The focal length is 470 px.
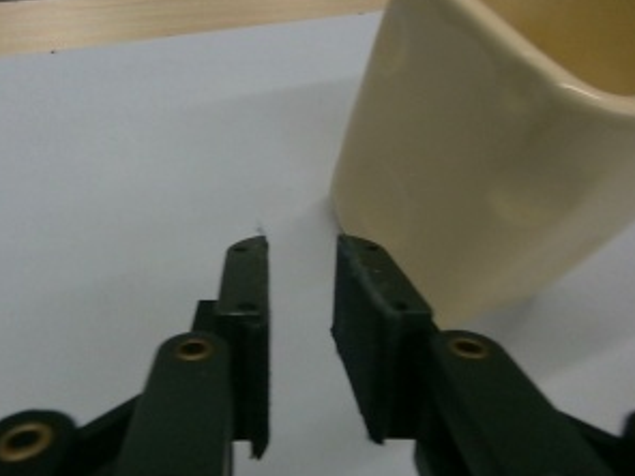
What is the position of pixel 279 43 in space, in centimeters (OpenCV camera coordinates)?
(-2.5, -12.4, 29.7)

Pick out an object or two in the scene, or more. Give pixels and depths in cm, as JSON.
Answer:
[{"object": "cream square cup", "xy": [475, 168], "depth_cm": 14.5}]

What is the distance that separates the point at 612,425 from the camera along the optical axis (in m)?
0.188

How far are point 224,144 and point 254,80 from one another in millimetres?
57

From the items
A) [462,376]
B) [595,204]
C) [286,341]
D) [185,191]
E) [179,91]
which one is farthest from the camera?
[179,91]

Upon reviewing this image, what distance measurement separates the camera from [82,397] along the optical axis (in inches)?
5.99

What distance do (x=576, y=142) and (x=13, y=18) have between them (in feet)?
1.121

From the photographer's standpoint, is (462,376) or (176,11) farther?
(176,11)

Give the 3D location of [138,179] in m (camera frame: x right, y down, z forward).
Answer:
(-0.085, -0.028, 0.213)

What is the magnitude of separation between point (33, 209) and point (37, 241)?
18mm

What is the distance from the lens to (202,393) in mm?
62

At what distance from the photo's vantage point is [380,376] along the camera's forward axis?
0.075 meters

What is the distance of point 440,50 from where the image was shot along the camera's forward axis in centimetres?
13.8

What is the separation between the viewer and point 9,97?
0.227 m

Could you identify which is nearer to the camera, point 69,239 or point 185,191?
point 69,239

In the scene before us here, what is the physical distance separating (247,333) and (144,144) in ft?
0.581

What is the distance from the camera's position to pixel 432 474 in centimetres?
6.9

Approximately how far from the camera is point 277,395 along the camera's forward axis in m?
0.168
